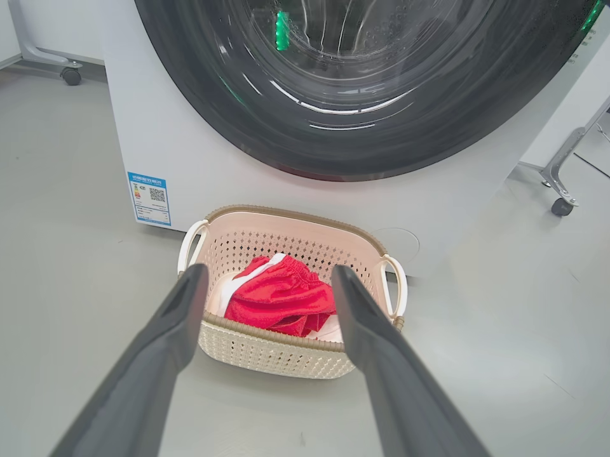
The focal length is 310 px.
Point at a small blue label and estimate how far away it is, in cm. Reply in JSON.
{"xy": [149, 188], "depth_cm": 51.4}
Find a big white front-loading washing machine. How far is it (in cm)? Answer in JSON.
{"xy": [352, 112], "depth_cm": 36.5}
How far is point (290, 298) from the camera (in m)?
0.397
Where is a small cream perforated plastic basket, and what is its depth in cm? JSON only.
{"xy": [242, 344], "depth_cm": 35.6}
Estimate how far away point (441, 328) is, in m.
0.589
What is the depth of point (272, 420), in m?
0.394
